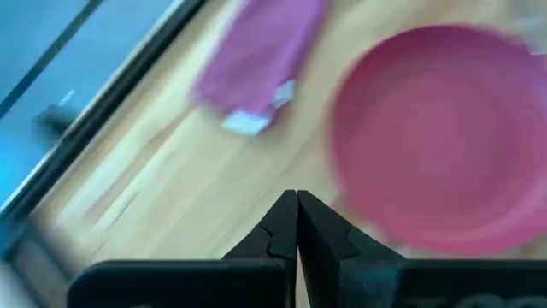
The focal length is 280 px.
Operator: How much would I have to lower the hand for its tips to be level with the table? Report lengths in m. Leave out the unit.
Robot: 0.238
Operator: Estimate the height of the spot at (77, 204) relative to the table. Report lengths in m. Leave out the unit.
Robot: 0.000
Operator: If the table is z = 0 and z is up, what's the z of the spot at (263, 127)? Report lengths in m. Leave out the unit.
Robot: 0.019
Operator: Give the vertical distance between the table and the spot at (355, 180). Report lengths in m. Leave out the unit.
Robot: 0.018
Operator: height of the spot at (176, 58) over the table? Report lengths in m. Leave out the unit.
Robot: 0.000
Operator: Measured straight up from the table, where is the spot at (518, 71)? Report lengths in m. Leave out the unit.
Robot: 0.017
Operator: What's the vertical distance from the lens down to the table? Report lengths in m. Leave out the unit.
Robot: 0.349
